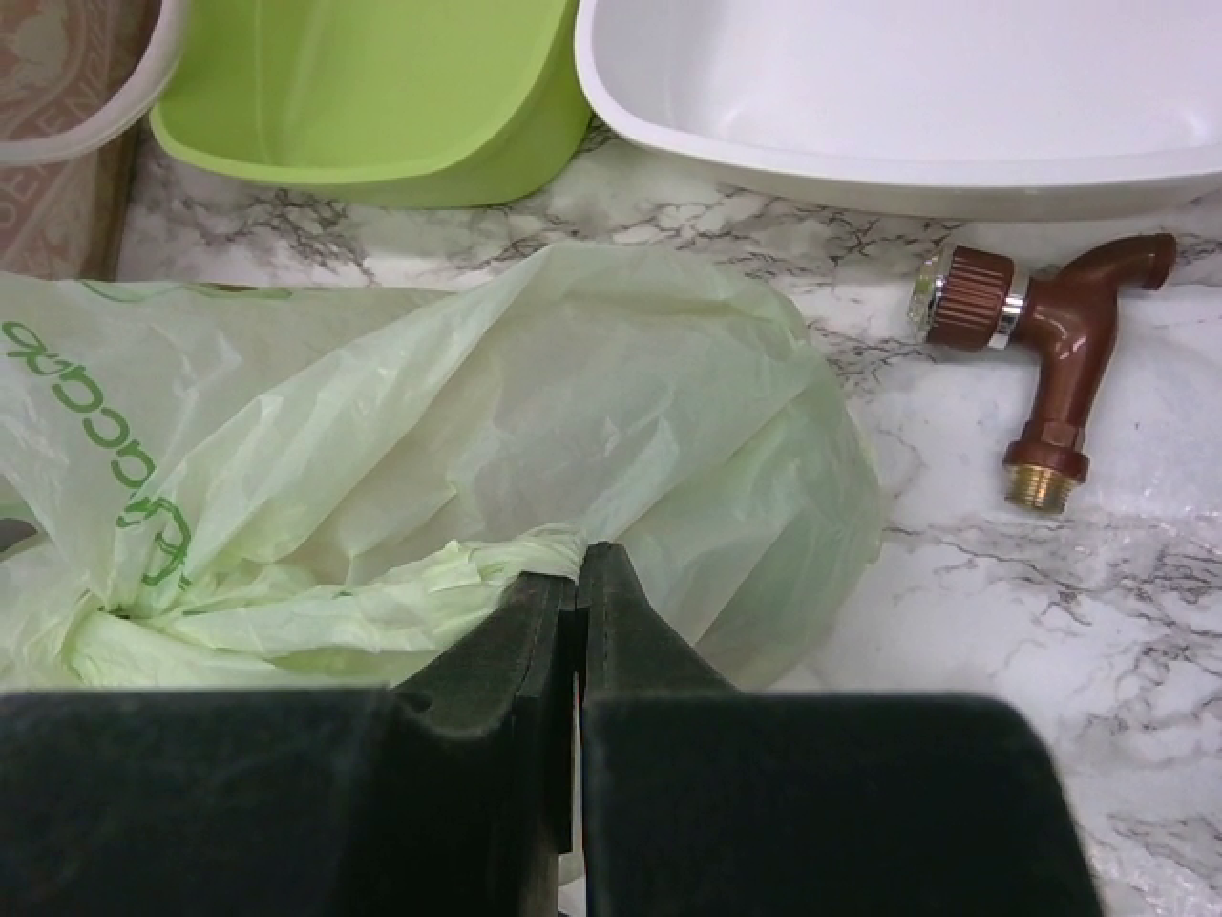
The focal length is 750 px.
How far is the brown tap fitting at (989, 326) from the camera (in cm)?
26.2
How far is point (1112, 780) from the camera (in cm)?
26.0
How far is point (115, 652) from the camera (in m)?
0.156
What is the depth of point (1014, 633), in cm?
27.9
